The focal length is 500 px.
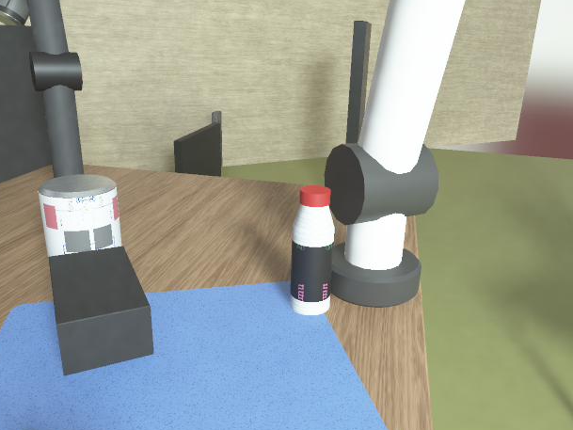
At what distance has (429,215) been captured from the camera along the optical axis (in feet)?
9.35

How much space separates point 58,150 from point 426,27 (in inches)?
22.34

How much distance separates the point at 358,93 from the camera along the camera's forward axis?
2.45 m

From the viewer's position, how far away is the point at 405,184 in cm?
50.0

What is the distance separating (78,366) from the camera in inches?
16.65

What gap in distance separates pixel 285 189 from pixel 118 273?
472mm

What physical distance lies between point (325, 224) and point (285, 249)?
189mm

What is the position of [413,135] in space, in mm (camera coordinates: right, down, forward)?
(122, -76, 475)

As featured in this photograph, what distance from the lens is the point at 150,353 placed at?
0.45 metres

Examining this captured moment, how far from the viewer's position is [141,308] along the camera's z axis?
43.0 centimetres

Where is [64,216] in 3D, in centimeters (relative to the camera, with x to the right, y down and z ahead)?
(-22.0, 0.2, 52.1)

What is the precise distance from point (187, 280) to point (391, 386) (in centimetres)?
26.9

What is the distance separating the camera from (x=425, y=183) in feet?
1.67

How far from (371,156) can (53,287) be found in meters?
0.31

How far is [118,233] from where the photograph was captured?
1.851 ft

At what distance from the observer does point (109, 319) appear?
42.1 cm

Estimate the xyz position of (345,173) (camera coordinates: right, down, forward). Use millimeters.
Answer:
(61, -42, 511)
